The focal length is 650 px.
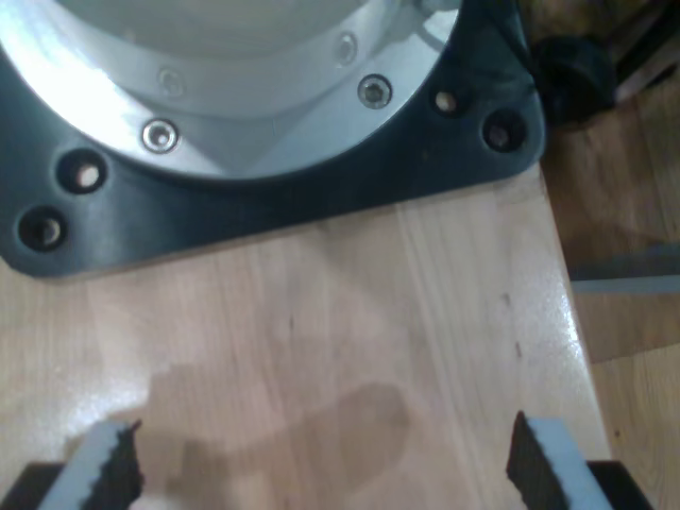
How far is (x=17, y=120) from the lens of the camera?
16.8 centimetres

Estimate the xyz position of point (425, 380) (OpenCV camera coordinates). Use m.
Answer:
(0.023, 0.034, 0.180)

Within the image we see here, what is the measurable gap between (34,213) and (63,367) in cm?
4.1

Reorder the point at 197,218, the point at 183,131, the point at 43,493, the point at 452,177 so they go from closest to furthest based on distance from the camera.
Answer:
1. the point at 43,493
2. the point at 183,131
3. the point at 197,218
4. the point at 452,177

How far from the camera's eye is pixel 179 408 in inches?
6.84

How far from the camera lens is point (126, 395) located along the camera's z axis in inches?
6.80

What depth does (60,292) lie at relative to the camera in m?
0.17

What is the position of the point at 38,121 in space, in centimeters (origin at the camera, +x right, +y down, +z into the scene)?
(-7.2, -3.3, 15.5)

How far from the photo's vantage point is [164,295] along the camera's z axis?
17.5cm

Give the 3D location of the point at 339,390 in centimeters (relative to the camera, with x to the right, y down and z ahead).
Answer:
(0.0, 3.6, 17.8)

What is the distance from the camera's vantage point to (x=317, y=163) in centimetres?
15.5

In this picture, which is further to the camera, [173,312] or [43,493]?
[173,312]

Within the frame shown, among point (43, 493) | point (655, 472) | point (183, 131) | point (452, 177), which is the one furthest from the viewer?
point (655, 472)

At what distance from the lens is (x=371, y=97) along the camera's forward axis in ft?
0.49

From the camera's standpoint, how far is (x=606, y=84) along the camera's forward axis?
0.585 ft

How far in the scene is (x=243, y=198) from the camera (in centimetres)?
15.5

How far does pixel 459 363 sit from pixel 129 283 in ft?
0.30

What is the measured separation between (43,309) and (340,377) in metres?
0.08

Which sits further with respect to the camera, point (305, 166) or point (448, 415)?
point (448, 415)

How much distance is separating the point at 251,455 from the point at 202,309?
0.04 metres

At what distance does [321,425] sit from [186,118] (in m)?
0.09

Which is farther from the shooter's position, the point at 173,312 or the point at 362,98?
the point at 173,312

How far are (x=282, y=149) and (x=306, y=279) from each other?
0.138ft
